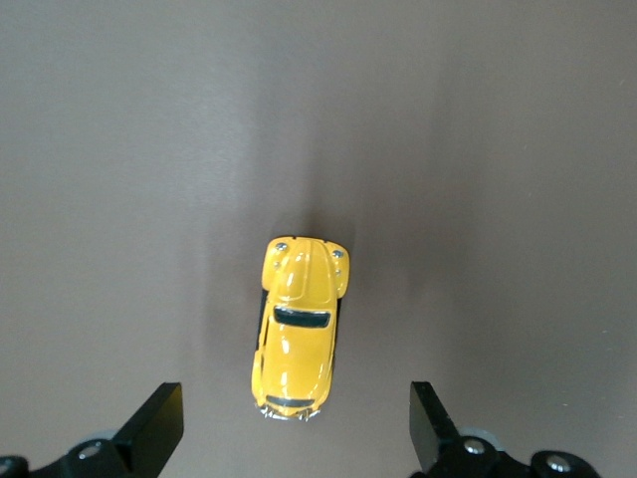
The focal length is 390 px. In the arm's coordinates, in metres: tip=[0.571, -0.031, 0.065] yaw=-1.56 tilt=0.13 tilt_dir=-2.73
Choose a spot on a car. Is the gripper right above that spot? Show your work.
Car: pixel (297, 327)
Where the gripper would land: (298, 349)
Gap right in the image ≈ 0.000 m
Gap up in the image ≈ 0.012 m
Image right, in the arm's axes = (cos(yaw), sin(yaw)) = (cos(-1.56), sin(-1.56)) = (0.011, -1.000)
Image up, in the arm's axes = (-sin(yaw), cos(yaw)) = (1.000, 0.011)
Move = gap right × image right + gap up × image up = 0.000 × (0.011, -1.000) + 0.012 × (1.000, 0.011) = (0.012, 0.000) m
Goal = tip + move = (0.571, -0.031) + (0.012, 0.000) = (0.583, -0.031) m
Length of the move = √(0.012² + 0.000²) = 0.012 m
Lined up (within 0.02 m)? 0.012 < 0.02, so yes
